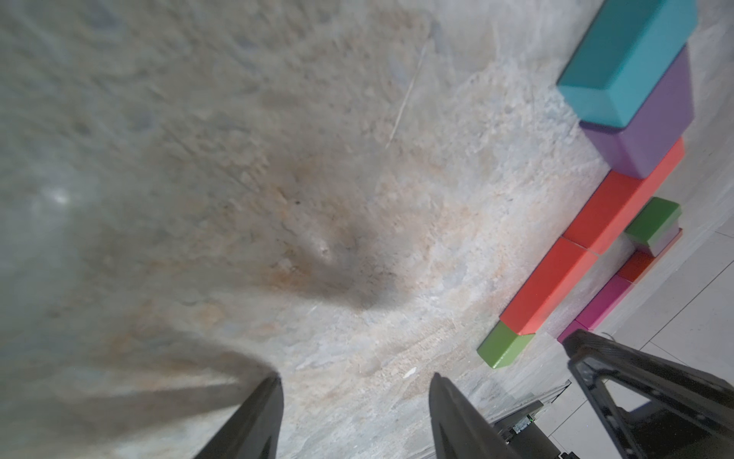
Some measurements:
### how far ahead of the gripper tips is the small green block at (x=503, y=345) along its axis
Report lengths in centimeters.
5.7

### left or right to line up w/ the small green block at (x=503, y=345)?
right

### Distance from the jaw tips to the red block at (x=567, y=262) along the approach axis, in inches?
2.4

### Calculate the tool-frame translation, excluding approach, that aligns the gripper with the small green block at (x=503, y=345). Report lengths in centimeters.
right 9.5 / down 4.5

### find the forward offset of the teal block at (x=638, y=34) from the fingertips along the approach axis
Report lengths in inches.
0.9

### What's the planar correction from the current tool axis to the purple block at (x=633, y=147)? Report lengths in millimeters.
right 107 / up 73

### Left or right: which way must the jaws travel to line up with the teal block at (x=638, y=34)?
right

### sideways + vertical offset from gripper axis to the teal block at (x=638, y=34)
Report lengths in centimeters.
right 7.5 / up 10.3

